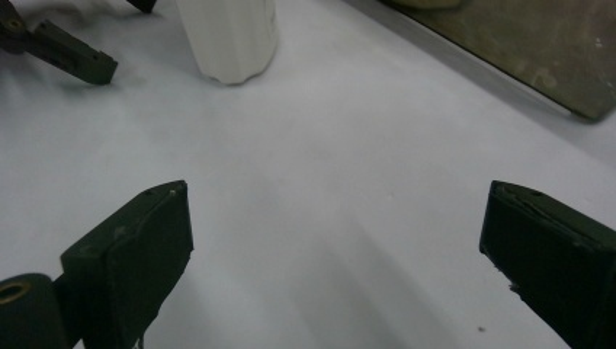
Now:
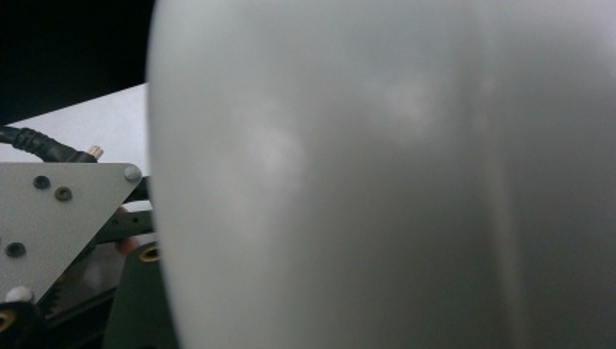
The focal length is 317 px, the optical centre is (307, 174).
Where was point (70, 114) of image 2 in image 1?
out of view
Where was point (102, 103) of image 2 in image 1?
out of view
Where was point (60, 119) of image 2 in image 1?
out of view
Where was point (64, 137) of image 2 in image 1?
out of view
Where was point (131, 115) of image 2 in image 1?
out of view
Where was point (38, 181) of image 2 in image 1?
moved
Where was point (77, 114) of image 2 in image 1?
out of view
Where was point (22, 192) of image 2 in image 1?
out of view
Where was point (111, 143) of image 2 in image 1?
out of view
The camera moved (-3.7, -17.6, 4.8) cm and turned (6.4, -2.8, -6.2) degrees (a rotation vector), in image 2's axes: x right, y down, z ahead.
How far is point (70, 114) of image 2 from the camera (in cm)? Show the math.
In image 1: out of view, so can't triangulate
Depth by eye ≈ 32.5 cm
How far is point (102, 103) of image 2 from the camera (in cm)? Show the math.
In image 1: out of view, so can't triangulate
Depth by eye ≈ 33.4 cm
